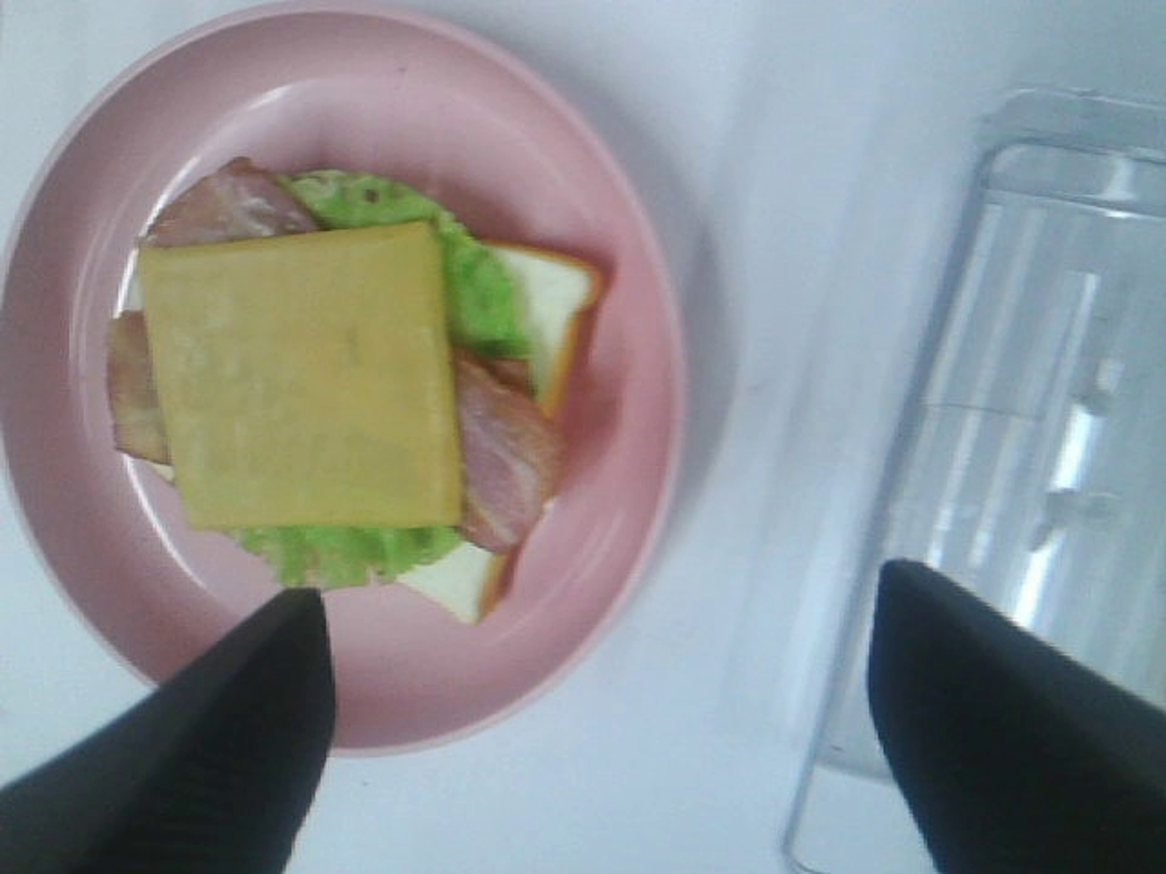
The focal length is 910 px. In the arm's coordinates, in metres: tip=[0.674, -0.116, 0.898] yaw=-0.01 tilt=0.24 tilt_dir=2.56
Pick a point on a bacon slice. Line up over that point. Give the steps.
Bacon slice: pixel (512, 447)
Going straight down, the gripper lands at: (667, 421)
Offset right in the image ≈ -0.039 m
Offset up in the image ≈ -0.007 m
Image right, in the arm's axes = (cos(yaw), sin(yaw)) = (cos(-0.01), sin(-0.01)) = (1.000, -0.010)
Image up, in the arm's axes = (-sin(yaw), cos(yaw)) = (0.010, 1.000)
Move = offset right * image right + offset up * image up = -0.039 * (1.000, -0.010) + (-0.007) * (0.010, 1.000) = (-0.039, -0.007) m
New position = tip + move = (0.674, -0.116) + (-0.039, -0.007) = (0.635, -0.123) m
Distance to move = sqrt((-0.039)^2 + (-0.007)^2) = 0.040 m
Already lined up (within 0.02 m)? 0.040 >= 0.02, so no
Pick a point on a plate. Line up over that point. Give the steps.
Plate: pixel (297, 86)
Going straight down, the gripper lands at: (667, 421)
Offset right in the image ≈ -0.110 m
Offset up in the image ≈ 0.085 m
Image right, in the arm's axes = (cos(yaw), sin(yaw)) = (cos(-0.01), sin(-0.01)) = (1.000, -0.010)
Image up, in the arm's axes = (-sin(yaw), cos(yaw)) = (0.010, 1.000)
Move = offset right * image right + offset up * image up = -0.110 * (1.000, -0.010) + 0.085 * (0.010, 1.000) = (-0.109, 0.086) m
New position = tip + move = (0.674, -0.116) + (-0.109, 0.086) = (0.565, -0.030) m
Distance to move = sqrt((-0.109)^2 + 0.086^2) = 0.139 m
Already lined up (within 0.02 m)? 0.139 >= 0.02, so no
